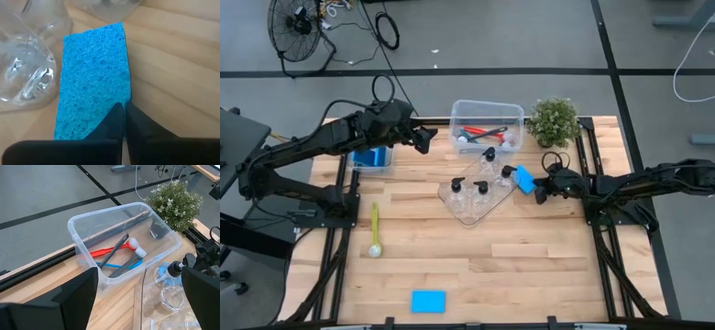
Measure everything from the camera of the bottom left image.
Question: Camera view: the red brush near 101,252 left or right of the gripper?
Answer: Left

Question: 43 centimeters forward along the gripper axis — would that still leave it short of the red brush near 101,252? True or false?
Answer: False

